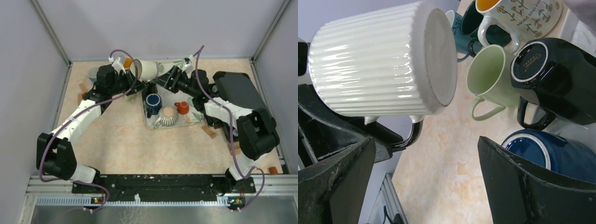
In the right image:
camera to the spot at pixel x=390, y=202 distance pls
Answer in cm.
69.0 cm
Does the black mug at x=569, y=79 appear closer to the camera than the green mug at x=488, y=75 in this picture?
Yes
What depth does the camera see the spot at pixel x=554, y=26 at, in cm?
35.6 cm
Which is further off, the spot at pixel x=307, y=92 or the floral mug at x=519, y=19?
The floral mug at x=519, y=19
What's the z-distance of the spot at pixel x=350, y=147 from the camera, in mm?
114 mm
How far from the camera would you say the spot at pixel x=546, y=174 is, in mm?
85 mm
